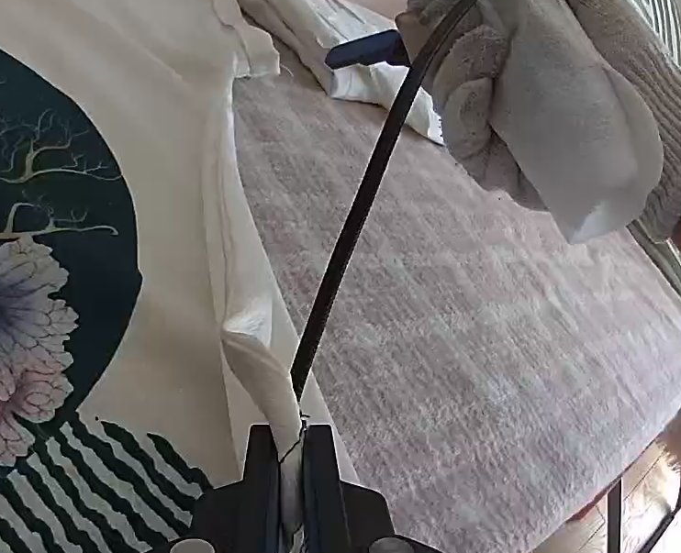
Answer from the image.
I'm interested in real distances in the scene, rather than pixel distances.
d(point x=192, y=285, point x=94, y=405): 6 centimeters
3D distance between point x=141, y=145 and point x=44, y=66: 7 centimeters
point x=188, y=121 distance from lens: 25 centimeters
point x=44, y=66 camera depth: 23 centimeters
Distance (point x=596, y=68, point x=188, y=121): 18 centimeters
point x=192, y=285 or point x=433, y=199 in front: Point x=192, y=285
